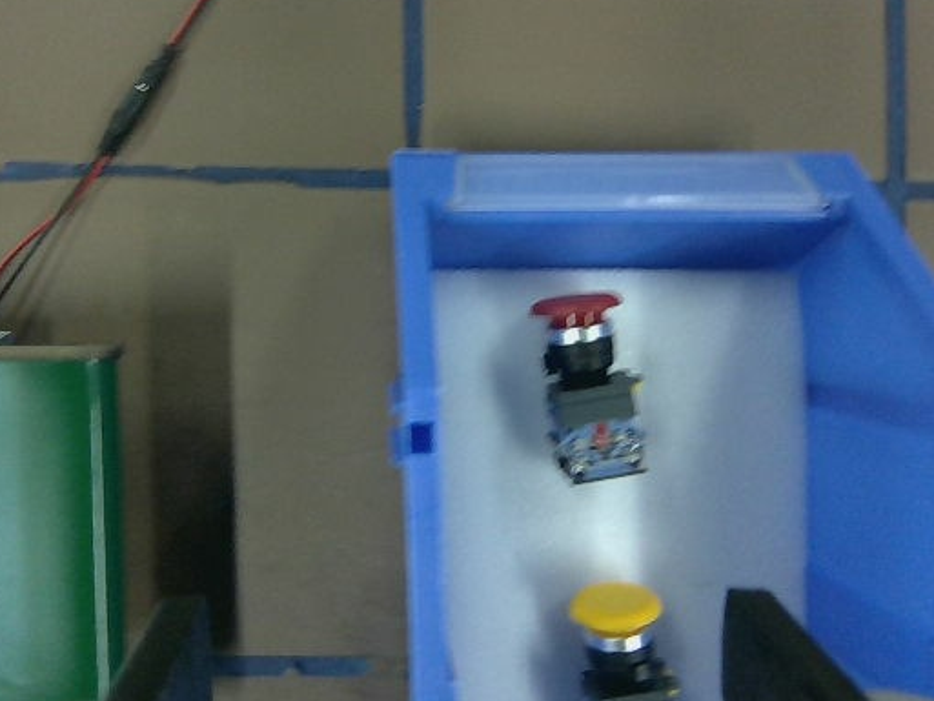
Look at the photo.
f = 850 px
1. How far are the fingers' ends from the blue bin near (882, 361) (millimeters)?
roughly 245 millimeters
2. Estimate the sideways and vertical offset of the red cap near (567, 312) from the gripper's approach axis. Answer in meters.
You'd move 0.058 meters right and 0.034 meters up.
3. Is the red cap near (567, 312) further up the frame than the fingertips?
Yes.
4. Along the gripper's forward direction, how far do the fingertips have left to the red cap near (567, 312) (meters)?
I'd say 0.199 meters.
